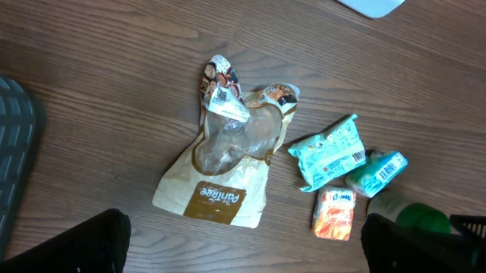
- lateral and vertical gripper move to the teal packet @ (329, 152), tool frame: 12.3cm right; 10.2cm down.
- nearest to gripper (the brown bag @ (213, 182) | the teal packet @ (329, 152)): The brown bag.
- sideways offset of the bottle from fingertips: 22.3cm right.
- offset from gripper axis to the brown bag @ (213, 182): 3.8cm left; 11.7cm down.
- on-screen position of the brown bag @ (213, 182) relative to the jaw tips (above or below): Above.
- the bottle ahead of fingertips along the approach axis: 17.2cm.
